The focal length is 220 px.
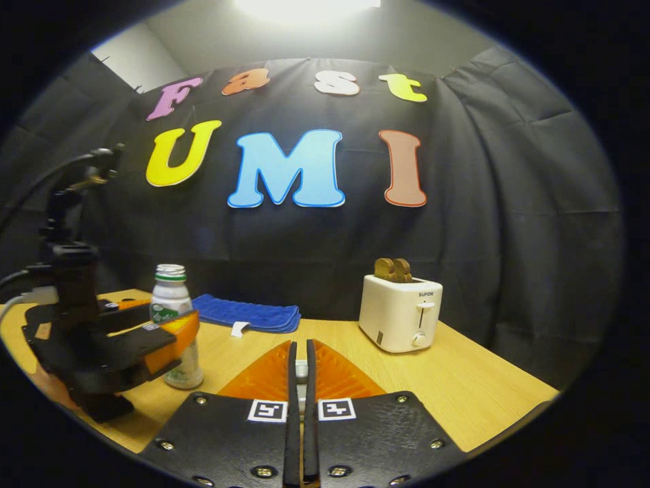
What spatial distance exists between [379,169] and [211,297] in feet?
2.380

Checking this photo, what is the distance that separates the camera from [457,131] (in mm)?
623

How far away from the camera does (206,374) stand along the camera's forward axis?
0.821ft

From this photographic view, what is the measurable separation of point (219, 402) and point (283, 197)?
2.034 feet

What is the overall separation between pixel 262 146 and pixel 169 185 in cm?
36.6

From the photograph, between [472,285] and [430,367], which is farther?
[472,285]

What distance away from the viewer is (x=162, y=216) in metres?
0.594

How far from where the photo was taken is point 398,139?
0.656m

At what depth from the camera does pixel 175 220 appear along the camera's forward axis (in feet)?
1.975

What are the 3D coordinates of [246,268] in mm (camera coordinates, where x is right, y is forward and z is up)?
(-242, 629, -87)

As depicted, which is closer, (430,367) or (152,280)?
(430,367)

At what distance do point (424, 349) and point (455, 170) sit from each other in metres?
0.660

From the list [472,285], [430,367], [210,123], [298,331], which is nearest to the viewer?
[430,367]

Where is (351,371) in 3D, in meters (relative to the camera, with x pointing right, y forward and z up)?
(0.016, 0.094, -0.074)

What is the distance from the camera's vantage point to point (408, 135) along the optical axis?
659 mm

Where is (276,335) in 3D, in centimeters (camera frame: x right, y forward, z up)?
(-11.1, 46.9, -25.2)

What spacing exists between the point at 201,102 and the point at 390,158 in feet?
2.814

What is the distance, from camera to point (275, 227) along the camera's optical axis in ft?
2.046

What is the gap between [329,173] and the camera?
2.077 ft

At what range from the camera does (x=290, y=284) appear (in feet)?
2.085

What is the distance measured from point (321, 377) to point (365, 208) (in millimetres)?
595

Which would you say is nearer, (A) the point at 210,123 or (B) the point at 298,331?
(B) the point at 298,331

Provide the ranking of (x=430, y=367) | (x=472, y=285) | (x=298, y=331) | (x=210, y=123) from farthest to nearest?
1. (x=210, y=123)
2. (x=472, y=285)
3. (x=298, y=331)
4. (x=430, y=367)
